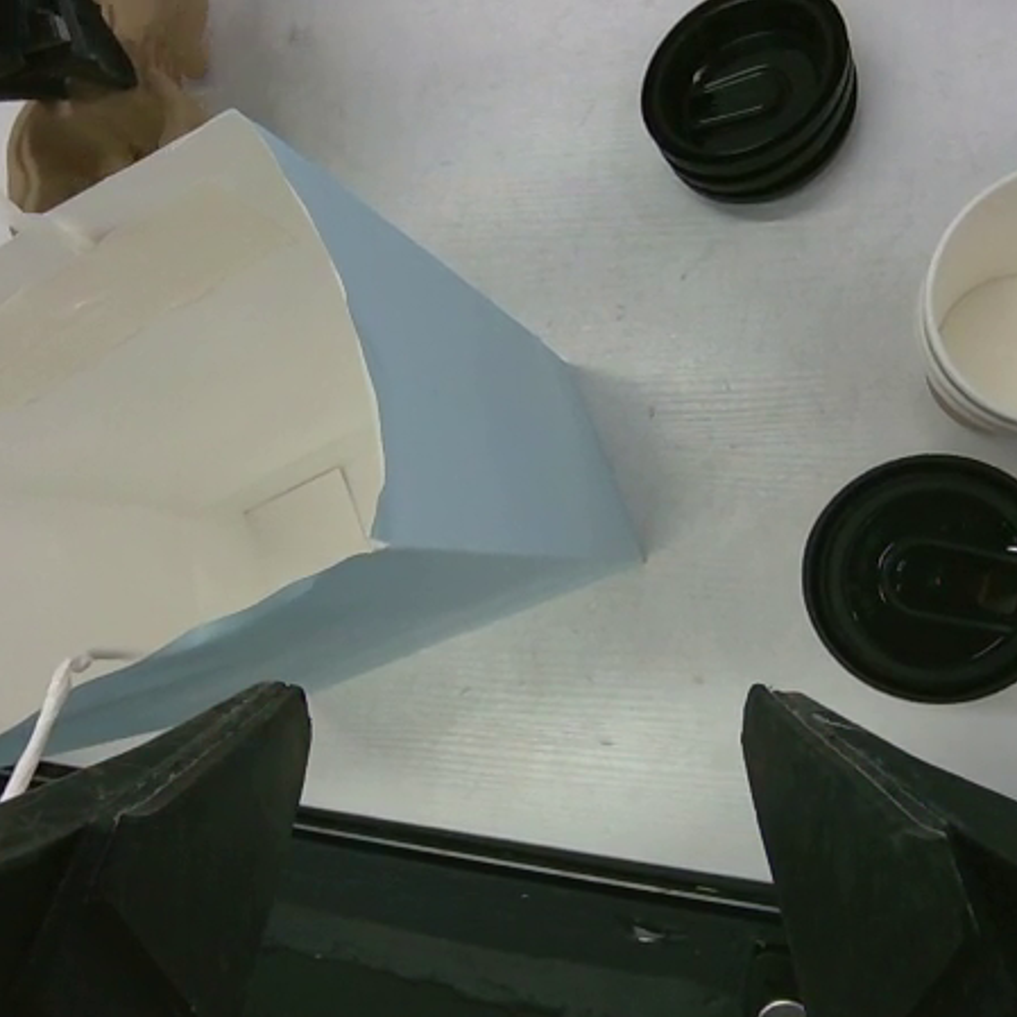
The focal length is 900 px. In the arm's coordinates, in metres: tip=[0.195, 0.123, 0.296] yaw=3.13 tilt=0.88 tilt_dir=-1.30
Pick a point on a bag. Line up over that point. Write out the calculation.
Bag: at (465, 429)
Going straight down, the gripper lands at: (710, 553)
Offset right in the picture ≈ -0.045 m
Offset up in the picture ≈ 0.044 m
Picture right, in the arm's axes = (cos(yaw), sin(yaw)) = (cos(3.13), sin(3.13)) = (-1.000, 0.012)
Picture up, in the arm's axes = (-sin(yaw), cos(yaw)) = (-0.012, -1.000)
Move = offset right * picture right + offset up * picture up = -0.045 * (-1.000, 0.012) + 0.044 * (-0.012, -1.000) = (0.044, -0.045) m
Target = tip + move = (0.195, 0.123) + (0.044, -0.045) = (0.239, 0.078) m
Length of the move = sqrt(0.044^2 + (-0.045)^2) = 0.063 m
Lined up to begin with (within 0.02 m)? 0.063 >= 0.02, so no
